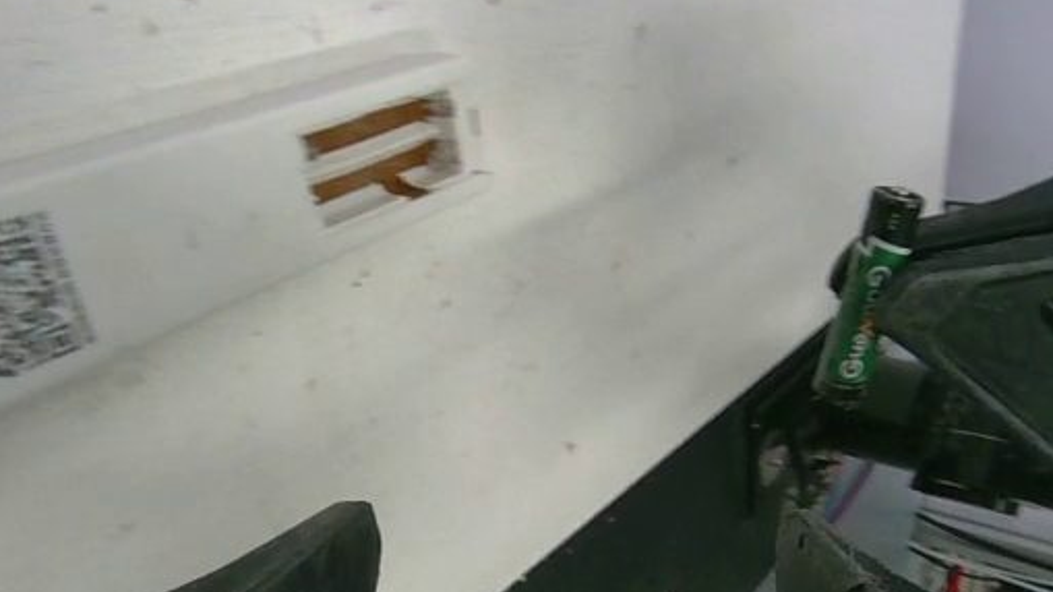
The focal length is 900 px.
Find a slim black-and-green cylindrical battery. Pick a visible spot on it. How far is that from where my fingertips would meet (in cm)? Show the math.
Where the fingertips would meet: at (574, 520), depth: about 14.9 cm
Slim black-and-green cylindrical battery: at (882, 251), depth: about 16.6 cm
Ahead = object depth - fingertip depth = 16.6 - 14.9 = 1.7 cm
Right of the fingertips: about 5.6 cm
Down from the fingertips: about -4.8 cm
Straight-line distance = sqrt(ahead^2 + right^2 + down^2) = sqrt(1.7^2 + 5.6^2 + (-4.8)^2) = 7.6 cm
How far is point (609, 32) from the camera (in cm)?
30.1
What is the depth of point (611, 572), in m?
0.383
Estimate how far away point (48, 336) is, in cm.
15.6
